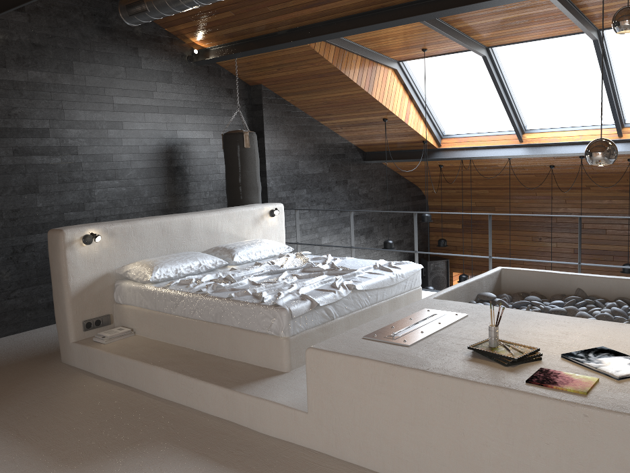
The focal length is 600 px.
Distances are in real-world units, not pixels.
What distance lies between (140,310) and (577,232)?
807cm

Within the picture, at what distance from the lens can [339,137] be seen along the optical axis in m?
9.62

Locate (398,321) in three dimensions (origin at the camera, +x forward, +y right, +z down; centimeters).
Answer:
(358, 50, 51)

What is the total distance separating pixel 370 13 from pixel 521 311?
3.55 m

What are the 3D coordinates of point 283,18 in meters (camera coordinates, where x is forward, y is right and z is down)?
(6.36, -0.34, -2.32)

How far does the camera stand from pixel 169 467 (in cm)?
316

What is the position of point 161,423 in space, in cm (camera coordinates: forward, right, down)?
(371, -94, 115)

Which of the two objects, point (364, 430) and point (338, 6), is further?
point (338, 6)

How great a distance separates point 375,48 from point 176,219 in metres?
3.74

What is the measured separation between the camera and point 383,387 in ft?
9.55

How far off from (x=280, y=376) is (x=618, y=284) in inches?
106

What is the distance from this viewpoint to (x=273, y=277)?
488 cm

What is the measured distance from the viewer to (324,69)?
7.38 metres

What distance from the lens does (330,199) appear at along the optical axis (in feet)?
31.2

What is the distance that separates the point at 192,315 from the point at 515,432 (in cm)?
264

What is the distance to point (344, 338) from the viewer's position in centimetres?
332

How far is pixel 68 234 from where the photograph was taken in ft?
15.6

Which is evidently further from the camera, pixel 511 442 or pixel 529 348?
pixel 529 348

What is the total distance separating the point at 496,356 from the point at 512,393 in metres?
0.36

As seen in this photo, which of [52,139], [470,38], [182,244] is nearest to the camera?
[182,244]

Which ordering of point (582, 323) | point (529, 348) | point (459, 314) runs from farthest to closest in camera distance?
point (459, 314)
point (582, 323)
point (529, 348)

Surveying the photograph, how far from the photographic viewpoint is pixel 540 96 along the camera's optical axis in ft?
26.0

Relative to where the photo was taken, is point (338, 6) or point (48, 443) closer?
point (48, 443)
